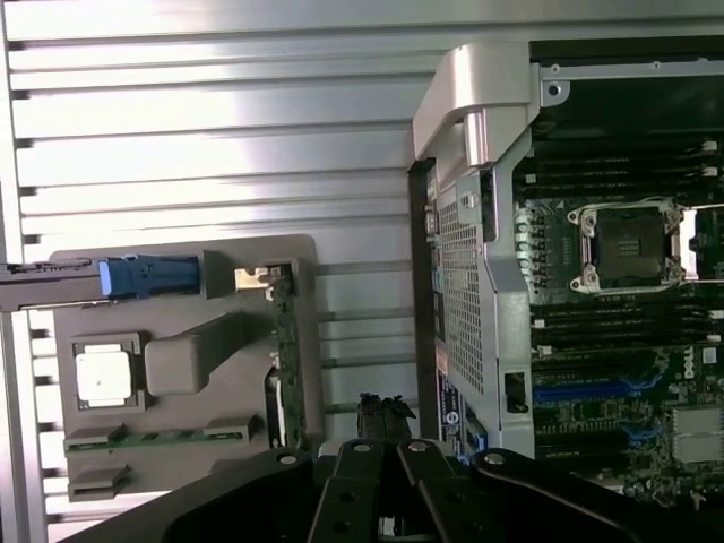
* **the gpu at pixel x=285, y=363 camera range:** 0.30 m
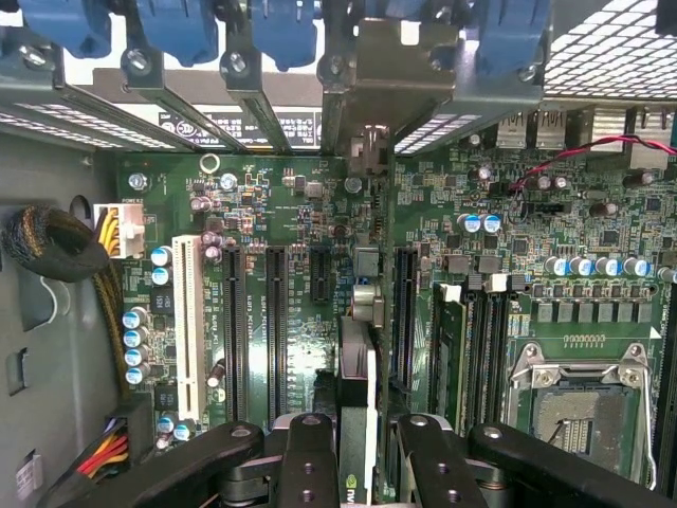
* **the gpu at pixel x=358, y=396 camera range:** 0.13 m
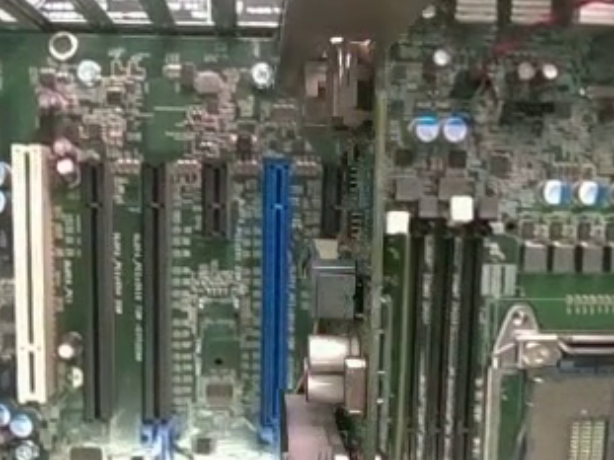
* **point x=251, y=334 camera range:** 0.27 m
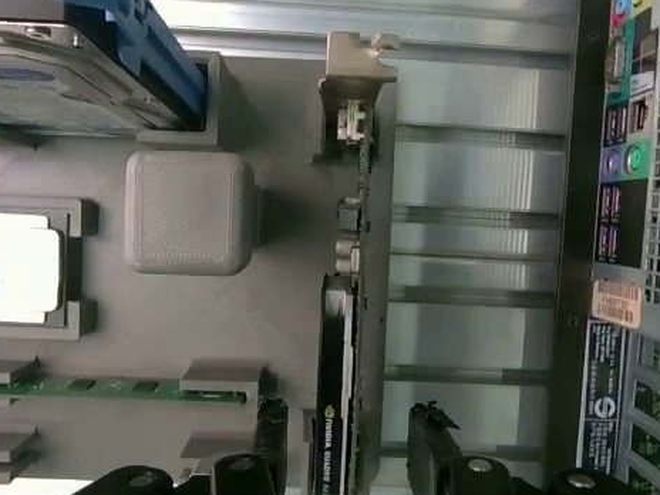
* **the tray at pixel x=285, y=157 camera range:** 0.27 m
